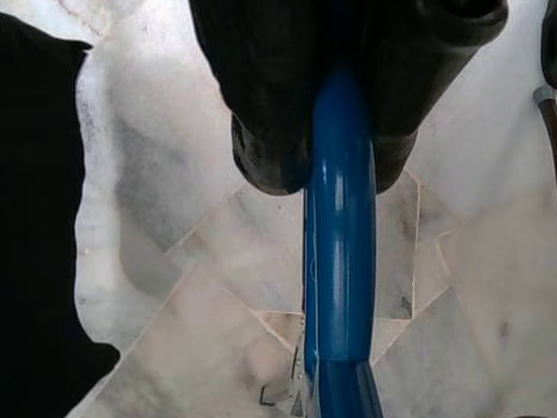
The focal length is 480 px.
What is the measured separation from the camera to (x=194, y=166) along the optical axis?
2.132ft

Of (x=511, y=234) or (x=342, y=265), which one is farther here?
(x=511, y=234)

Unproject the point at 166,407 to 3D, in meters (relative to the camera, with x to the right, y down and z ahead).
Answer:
(-0.158, 0.283, 0.703)

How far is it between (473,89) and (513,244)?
21.1 cm

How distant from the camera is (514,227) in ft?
2.01

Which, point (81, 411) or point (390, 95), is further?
point (81, 411)

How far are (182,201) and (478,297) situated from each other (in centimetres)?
41.7

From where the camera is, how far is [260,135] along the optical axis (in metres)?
0.07

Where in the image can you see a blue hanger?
[339, 311]

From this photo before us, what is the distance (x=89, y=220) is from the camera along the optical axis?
2.140 ft

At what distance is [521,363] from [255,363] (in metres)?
0.36

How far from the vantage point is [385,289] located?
640 mm

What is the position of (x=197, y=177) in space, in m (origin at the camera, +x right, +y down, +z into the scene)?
(-0.107, -0.042, 0.651)

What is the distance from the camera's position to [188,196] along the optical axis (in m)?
0.65

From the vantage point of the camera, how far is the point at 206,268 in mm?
668

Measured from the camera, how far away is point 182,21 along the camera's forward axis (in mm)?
637

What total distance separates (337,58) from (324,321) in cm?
3.9

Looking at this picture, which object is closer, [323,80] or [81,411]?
[323,80]
